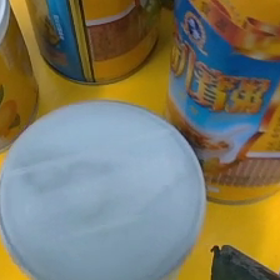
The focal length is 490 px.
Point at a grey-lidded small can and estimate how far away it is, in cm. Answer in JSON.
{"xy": [98, 203], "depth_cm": 15.4}
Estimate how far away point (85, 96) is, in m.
0.24
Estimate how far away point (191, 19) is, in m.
0.13
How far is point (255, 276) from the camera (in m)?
0.12
